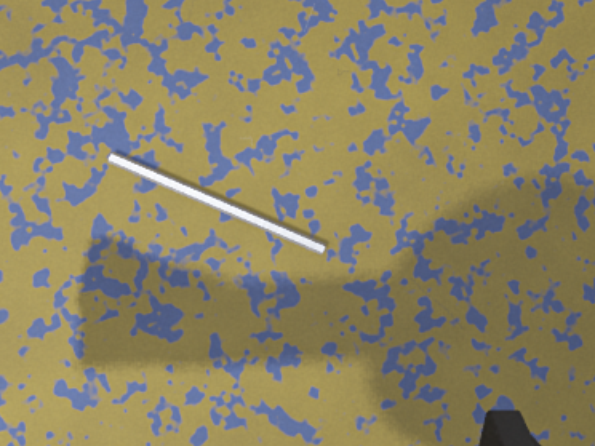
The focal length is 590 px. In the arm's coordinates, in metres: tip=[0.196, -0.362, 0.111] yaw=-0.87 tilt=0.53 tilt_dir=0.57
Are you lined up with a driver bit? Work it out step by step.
Driver bit: pixel (216, 203)
Spot straight below the gripper: (194, 350)
Offset right in the picture ≈ 0.007 m
Offset up in the picture ≈ 0.040 m
Picture right, in the arm's axes = (cos(yaw), sin(yaw)) = (cos(-0.87), sin(-0.87)) = (0.645, -0.764)
Picture up, in the arm's axes = (-sin(yaw), cos(yaw)) = (0.764, 0.645)
Move = offset right × picture right + offset up × picture up = 0.007 × (0.645, -0.764) + 0.040 × (0.764, 0.645) = (0.035, 0.020) m
New position = tip + move = (0.196, -0.362) + (0.035, 0.020) = (0.231, -0.342) m
Distance to move = √(0.035² + 0.020²) = 0.040 m
Lined up (within 0.02 m)? 0.040 ≥ 0.02, so no
